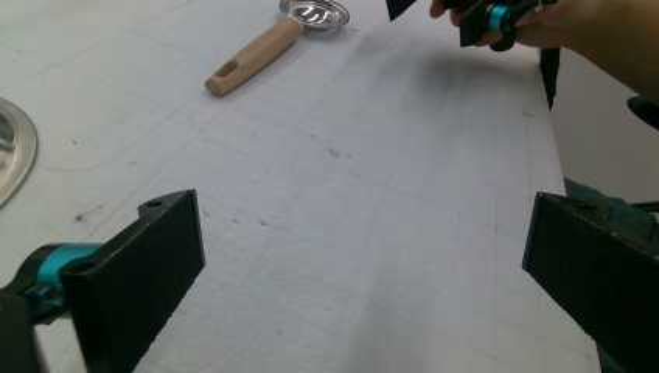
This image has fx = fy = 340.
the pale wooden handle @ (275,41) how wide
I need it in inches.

0.8

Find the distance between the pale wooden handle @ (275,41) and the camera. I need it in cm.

28.4

